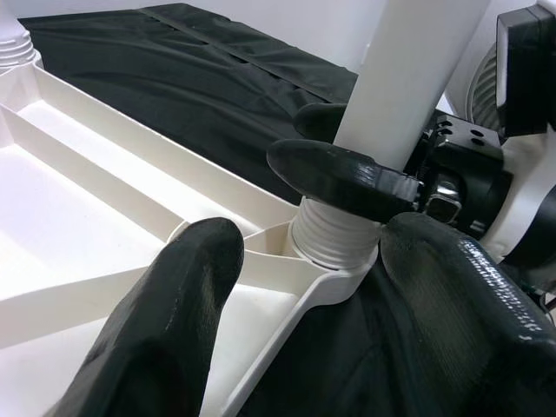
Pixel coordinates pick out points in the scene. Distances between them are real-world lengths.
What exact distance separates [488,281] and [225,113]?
0.322 m

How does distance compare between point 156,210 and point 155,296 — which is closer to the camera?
point 155,296

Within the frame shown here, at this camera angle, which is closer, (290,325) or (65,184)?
(290,325)

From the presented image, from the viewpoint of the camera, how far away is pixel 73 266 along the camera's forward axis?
0.647ft

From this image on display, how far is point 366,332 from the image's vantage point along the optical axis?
0.205m

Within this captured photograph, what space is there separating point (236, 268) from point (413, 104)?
0.093 meters

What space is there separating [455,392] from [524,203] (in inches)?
3.59

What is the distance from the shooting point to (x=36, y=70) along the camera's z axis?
28.5 cm

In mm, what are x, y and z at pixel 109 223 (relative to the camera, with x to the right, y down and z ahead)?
(-110, 10, 225)

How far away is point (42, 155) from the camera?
0.258m

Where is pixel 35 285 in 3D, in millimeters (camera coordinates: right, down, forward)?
(-129, 41, 183)

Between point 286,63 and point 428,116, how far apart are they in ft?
1.244

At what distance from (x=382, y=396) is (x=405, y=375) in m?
0.018

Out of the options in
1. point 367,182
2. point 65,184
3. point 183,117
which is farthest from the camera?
point 183,117

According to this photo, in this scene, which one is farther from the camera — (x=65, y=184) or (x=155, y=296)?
(x=65, y=184)

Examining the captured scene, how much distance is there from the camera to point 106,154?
265mm

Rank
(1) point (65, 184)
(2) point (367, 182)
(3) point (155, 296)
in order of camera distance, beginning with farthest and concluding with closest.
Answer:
(1) point (65, 184) > (2) point (367, 182) > (3) point (155, 296)

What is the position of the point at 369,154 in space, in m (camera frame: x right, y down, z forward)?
(0.037, -0.022, 0.147)

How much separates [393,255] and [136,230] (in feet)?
0.585

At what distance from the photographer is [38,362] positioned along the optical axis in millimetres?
153

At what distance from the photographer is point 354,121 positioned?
0.147 meters

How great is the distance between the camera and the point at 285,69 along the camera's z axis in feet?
1.536

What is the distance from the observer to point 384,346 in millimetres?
201
